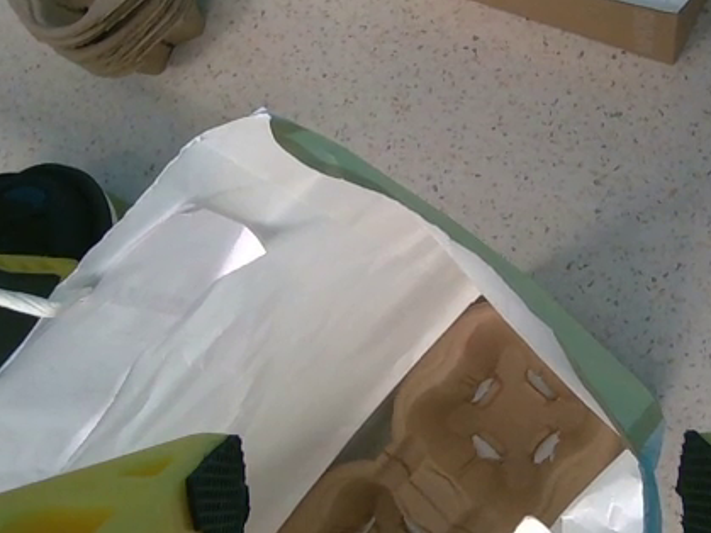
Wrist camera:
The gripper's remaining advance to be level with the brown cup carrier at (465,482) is 7.6 in.
